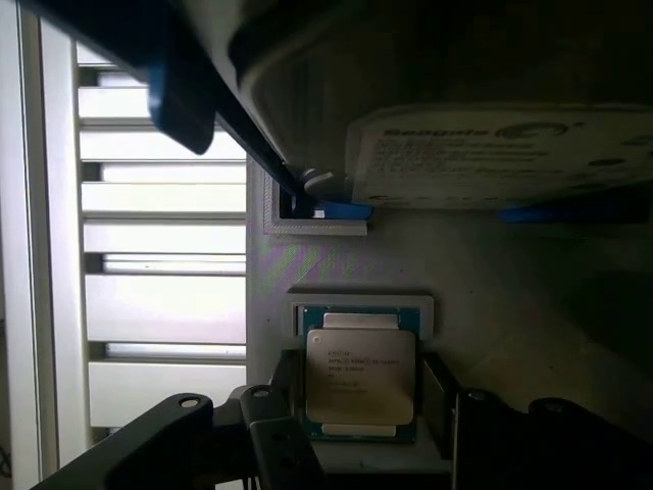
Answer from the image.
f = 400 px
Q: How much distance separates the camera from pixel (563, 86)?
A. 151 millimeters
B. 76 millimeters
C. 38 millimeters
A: C
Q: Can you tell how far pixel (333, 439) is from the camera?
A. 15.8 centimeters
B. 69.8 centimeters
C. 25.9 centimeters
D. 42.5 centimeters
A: A
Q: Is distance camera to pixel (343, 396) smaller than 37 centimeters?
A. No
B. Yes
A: B
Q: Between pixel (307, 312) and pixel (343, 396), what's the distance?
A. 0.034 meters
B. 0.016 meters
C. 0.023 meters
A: A
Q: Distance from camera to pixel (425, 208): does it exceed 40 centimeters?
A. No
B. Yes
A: A
